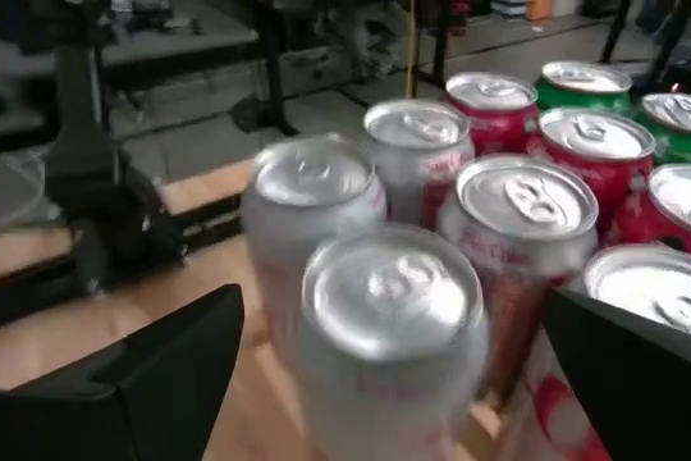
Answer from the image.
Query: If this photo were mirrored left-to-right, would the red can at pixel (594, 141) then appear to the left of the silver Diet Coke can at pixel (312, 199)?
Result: Yes
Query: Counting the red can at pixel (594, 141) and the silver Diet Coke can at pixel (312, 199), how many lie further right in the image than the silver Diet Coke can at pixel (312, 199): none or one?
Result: One
